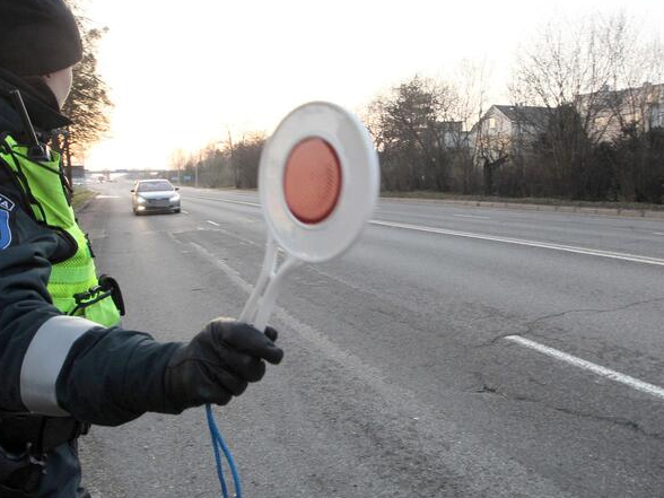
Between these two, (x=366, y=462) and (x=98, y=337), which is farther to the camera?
(x=366, y=462)

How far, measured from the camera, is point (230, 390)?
38.7 inches

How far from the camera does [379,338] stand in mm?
5328

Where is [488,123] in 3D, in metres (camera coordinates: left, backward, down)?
(-10.09, -37.92, -8.11)

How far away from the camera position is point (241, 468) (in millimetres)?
3070

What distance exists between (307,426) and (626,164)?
24.2 m

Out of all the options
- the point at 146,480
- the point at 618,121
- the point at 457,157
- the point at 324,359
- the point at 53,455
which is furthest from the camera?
the point at 457,157

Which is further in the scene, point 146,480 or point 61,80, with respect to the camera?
point 146,480

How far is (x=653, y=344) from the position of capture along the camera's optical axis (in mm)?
4907

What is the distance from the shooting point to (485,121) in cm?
3700

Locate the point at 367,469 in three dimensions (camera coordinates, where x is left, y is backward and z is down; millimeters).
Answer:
(-183, -3014, 1144)

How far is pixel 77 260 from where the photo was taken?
4.53ft

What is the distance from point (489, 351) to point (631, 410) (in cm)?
133

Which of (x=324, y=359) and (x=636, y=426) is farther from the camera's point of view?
(x=324, y=359)

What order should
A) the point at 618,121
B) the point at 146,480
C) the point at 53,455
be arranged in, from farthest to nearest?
the point at 618,121 → the point at 146,480 → the point at 53,455

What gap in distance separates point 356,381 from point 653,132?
23828mm

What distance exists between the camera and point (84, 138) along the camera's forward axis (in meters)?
29.3

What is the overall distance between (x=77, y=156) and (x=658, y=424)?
42996 mm

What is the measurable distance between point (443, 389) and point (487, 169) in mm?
29816

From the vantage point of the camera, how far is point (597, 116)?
86.3 feet

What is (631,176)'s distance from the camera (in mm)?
23752

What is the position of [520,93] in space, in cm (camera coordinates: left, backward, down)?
(-916, -2867, -760)

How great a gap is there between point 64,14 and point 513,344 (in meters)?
4.41
